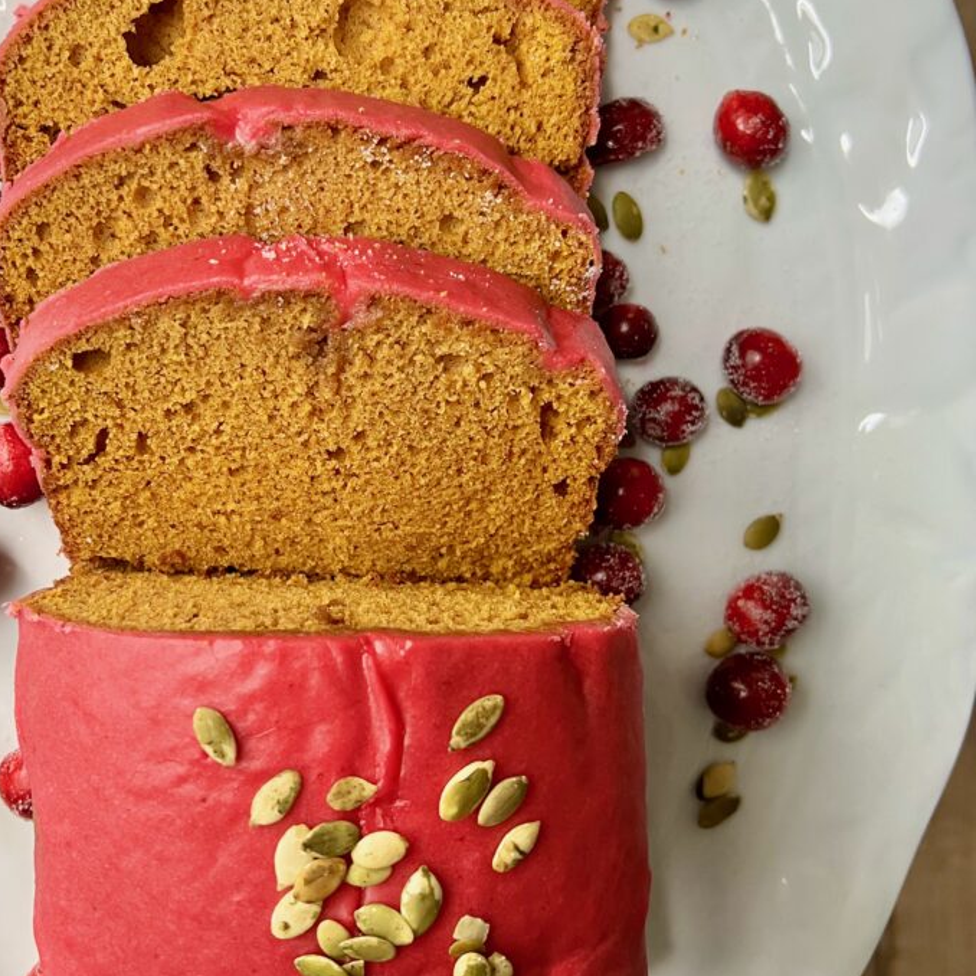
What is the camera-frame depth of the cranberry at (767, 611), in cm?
26.6
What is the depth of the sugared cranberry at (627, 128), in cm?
26.7
